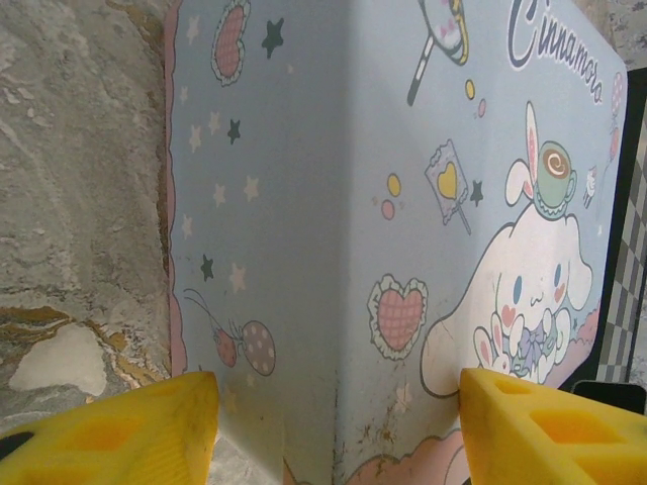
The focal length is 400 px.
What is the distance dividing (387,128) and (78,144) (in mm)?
78

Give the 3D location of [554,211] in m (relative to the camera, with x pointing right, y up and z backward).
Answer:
(0.072, 0.010, -0.125)

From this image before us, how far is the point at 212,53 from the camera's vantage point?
89mm

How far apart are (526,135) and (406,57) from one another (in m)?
0.053

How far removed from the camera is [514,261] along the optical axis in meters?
0.109

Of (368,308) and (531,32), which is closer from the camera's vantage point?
(368,308)

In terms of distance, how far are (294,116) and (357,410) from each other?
0.179 ft

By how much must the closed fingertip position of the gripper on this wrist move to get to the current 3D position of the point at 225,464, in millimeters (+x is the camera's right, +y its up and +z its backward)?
(-37, -43, -45)

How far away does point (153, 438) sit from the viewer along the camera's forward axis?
0.063 m

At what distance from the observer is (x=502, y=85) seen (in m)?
0.096

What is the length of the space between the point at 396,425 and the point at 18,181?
0.099 metres

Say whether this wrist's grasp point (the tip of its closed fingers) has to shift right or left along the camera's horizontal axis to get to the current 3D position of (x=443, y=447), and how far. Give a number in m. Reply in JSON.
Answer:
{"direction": "right", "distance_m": 0.025}

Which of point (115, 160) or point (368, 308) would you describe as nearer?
point (368, 308)

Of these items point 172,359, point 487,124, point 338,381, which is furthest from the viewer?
point 172,359

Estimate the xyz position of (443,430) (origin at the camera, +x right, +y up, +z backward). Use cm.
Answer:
(2.6, -4.3, -9.0)

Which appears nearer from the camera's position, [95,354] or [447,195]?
[447,195]

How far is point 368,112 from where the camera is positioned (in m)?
0.067

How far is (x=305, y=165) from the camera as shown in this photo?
0.235 ft

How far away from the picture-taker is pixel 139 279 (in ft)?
0.365

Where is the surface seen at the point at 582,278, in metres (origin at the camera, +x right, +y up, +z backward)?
(0.099, -0.014, -0.153)

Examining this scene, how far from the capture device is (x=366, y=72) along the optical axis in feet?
0.217

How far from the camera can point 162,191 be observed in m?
0.113

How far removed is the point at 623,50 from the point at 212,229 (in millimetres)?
594

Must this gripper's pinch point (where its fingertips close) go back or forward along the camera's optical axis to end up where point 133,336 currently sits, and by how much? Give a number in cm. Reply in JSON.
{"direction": "forward", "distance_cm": 1.9}

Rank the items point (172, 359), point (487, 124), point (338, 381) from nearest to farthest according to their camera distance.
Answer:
point (338, 381), point (487, 124), point (172, 359)

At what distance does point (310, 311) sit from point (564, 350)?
121 mm

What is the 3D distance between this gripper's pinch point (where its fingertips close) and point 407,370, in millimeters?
22
